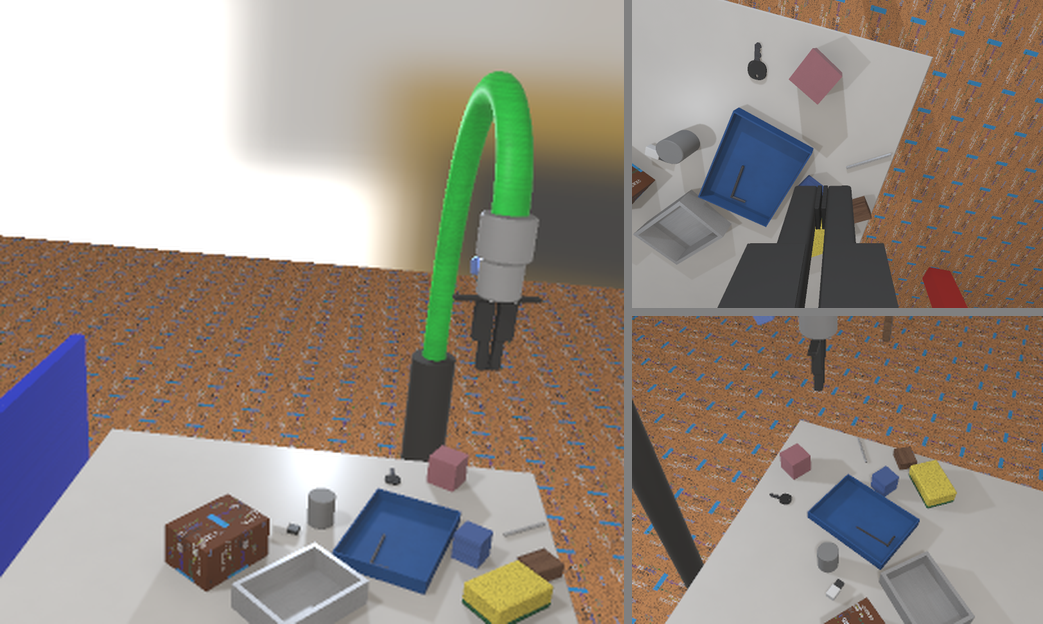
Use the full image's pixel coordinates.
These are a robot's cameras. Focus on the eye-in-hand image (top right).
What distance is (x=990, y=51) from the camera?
1.081m

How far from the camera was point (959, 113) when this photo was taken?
47.84 inches

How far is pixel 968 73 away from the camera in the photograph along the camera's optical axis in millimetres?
1126

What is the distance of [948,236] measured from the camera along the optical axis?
1.607 m

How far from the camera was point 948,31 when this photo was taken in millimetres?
1048

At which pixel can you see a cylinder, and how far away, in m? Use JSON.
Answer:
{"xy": [677, 146], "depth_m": 0.302}

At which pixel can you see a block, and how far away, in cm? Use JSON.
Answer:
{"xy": [815, 76], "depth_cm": 25.7}

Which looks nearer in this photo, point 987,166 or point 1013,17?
point 1013,17

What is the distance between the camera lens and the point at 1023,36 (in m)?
1.050

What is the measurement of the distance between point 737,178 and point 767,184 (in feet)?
0.167

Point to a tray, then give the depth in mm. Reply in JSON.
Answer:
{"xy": [760, 169], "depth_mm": 360}

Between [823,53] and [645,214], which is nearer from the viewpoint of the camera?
[823,53]

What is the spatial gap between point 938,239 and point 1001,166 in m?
0.657

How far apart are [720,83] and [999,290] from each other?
8.164 ft

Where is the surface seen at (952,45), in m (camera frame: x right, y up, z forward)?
(0.550, 0.519, 1.073)

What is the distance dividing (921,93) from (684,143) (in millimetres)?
1123

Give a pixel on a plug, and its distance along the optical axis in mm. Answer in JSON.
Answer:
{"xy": [652, 152], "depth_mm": 341}

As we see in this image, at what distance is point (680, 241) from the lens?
0.435 metres

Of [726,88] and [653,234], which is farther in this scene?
[653,234]

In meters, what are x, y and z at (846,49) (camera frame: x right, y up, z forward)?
(0.011, 0.133, 0.284)

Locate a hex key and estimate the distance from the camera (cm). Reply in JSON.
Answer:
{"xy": [736, 185], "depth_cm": 37.0}

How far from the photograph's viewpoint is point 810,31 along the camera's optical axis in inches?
10.86
